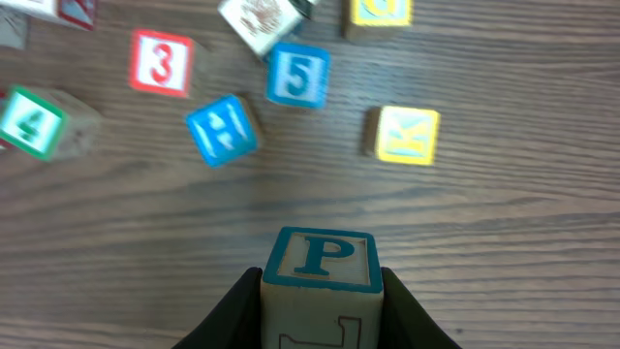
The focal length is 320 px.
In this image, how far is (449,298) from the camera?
0.220 m

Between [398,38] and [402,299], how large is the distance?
166 millimetres

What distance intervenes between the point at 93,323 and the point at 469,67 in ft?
0.999

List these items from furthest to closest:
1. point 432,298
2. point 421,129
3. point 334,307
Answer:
point 432,298 > point 421,129 > point 334,307

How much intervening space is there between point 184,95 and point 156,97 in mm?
41

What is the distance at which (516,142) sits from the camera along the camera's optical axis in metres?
0.202

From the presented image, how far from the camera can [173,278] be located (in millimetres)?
214

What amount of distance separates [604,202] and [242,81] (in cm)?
25.2

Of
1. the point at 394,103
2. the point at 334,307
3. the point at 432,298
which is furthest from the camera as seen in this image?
the point at 432,298

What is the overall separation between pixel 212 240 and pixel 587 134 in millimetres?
255

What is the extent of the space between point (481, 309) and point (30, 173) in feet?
1.044

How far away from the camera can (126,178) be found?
201mm

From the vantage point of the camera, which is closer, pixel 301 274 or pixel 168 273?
pixel 301 274

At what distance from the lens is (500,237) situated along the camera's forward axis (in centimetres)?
21.3

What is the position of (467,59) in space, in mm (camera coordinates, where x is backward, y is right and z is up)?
(-193, 96, 71)

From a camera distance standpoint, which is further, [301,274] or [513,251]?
[513,251]

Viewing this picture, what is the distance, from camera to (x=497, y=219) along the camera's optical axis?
211mm

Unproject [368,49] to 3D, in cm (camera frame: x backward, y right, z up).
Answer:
(-19.1, 3.5, 7.6)

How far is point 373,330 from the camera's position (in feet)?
0.250

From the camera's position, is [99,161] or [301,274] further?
[99,161]

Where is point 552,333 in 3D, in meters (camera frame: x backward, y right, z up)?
(-0.227, 0.176, -0.115)

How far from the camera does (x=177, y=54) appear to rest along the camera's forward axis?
16.0 cm

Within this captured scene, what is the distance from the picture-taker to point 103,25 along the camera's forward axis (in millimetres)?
185
